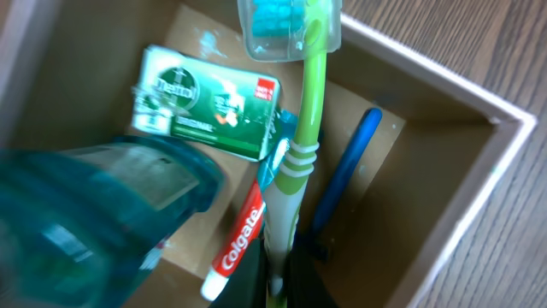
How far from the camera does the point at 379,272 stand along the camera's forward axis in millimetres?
136

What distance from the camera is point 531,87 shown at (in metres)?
0.19

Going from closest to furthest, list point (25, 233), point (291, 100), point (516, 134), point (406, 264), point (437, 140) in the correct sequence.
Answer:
point (25, 233) < point (516, 134) < point (406, 264) < point (437, 140) < point (291, 100)

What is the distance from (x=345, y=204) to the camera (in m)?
0.21

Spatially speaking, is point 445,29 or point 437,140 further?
point 445,29

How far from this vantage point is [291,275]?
0.222 feet

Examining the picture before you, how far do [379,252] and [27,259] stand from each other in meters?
0.14

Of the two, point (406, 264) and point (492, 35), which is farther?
point (492, 35)

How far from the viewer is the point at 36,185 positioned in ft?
0.28

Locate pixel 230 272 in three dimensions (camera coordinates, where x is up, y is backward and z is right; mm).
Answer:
(-83, -194, -31)

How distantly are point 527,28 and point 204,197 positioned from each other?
239 mm

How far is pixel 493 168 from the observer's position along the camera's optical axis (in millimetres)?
101

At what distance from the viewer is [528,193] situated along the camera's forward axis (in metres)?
0.20

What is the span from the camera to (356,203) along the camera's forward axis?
0.673 feet

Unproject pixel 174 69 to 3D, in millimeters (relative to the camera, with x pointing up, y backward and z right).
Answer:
(52, -170, -61)

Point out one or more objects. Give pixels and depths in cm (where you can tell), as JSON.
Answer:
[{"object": "teal bottle", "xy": [93, 213], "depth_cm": 9.1}, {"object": "Colgate toothpaste tube", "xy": [239, 244]}, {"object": "green packet", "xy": [205, 103], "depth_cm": 17.2}, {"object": "box", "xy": [427, 73], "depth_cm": 9.8}, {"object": "green toothbrush", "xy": [298, 128]}]

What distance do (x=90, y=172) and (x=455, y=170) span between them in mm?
148

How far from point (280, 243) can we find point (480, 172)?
3.23 inches
